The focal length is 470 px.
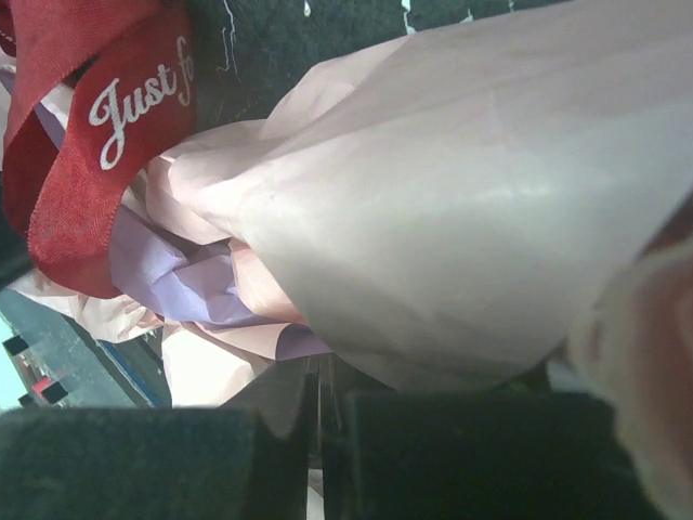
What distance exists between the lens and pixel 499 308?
6.7 centimetres

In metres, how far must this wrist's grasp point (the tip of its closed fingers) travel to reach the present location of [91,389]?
0.517

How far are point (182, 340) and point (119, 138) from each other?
6.2cm

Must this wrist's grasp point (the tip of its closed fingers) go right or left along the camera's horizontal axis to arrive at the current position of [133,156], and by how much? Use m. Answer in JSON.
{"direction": "left", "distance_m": 0.041}

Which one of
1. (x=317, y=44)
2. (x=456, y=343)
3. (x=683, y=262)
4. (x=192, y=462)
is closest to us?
(x=192, y=462)

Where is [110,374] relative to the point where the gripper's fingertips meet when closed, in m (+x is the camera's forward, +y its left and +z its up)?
(0.278, 0.207, -0.088)

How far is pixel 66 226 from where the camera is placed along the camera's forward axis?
11.6 centimetres

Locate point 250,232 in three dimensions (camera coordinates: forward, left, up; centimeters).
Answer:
(8.6, 1.8, 0.5)

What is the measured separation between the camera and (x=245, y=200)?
0.084m

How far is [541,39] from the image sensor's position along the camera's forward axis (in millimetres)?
66

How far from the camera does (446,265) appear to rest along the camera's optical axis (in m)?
0.067

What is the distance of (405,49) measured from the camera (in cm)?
8.4

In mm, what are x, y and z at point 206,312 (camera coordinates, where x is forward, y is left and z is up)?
(124, 38, -14)

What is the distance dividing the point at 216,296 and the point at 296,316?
0.076 ft

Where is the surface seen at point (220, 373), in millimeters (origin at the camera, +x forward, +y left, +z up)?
(136, 37, -33)

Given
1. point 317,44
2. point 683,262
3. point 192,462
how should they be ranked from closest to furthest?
point 192,462
point 683,262
point 317,44

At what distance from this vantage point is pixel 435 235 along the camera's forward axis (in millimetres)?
65

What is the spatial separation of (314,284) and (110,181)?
67 millimetres

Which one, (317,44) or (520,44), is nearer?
(520,44)

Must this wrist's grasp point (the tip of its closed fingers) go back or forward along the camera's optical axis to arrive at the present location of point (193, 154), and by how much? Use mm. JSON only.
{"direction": "back", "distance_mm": 42}

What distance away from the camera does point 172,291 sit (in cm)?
12.6

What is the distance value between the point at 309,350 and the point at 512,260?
0.061 meters

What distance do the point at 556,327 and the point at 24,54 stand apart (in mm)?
127

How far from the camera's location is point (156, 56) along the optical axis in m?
0.116

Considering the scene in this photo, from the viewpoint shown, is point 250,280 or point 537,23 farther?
point 250,280

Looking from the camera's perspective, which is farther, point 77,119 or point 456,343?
point 77,119
